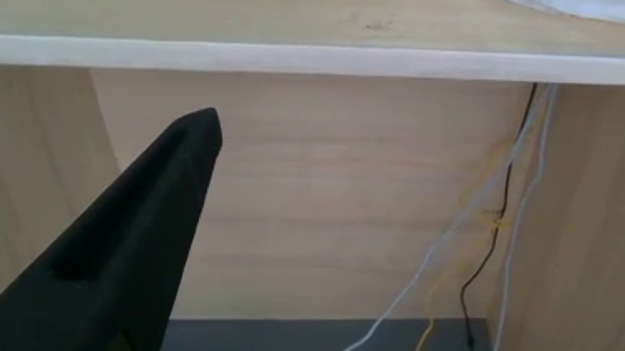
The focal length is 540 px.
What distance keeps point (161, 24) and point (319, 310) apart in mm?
965

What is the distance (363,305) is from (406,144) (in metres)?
0.458

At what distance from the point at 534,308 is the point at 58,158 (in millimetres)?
767

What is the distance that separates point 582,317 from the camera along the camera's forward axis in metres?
0.712

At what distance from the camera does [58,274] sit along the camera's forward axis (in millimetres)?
87

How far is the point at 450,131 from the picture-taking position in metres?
0.861

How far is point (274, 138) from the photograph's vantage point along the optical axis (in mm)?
902

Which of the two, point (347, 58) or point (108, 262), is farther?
point (347, 58)

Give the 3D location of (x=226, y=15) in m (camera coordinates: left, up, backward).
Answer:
(0.055, 0.103, -0.351)

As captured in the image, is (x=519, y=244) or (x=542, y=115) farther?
(x=519, y=244)

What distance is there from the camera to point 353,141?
35.13 inches

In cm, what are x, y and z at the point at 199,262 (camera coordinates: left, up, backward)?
(22.6, -17.4, -114.2)

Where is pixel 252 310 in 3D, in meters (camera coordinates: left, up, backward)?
(0.131, -0.297, -1.240)

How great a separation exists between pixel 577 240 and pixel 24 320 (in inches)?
30.04

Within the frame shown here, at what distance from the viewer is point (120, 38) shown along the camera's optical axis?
339 mm

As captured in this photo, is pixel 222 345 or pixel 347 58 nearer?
pixel 347 58

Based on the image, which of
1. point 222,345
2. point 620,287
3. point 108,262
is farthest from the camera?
point 222,345

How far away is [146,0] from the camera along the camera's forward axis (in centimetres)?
36.8

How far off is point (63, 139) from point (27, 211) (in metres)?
0.110

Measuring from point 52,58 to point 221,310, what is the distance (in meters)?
0.969

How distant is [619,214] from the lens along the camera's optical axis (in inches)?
23.98

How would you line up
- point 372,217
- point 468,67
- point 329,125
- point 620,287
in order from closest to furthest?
point 468,67, point 620,287, point 329,125, point 372,217

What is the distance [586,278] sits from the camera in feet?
2.301
